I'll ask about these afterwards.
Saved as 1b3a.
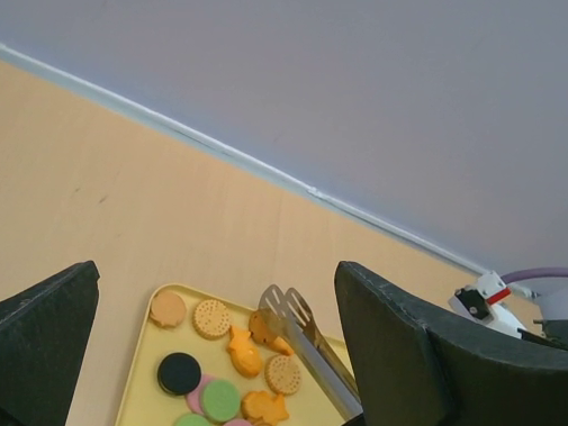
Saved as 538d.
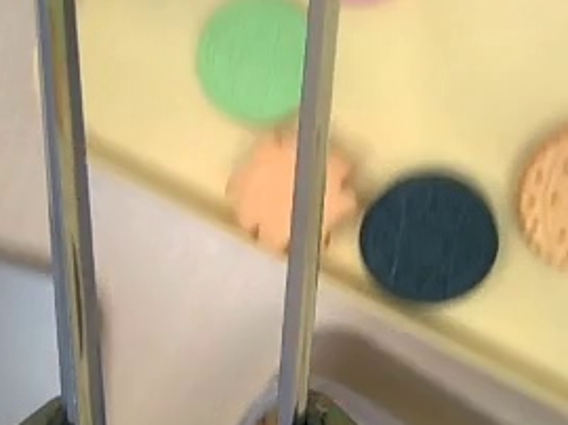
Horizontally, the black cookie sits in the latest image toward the right.
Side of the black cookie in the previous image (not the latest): left.
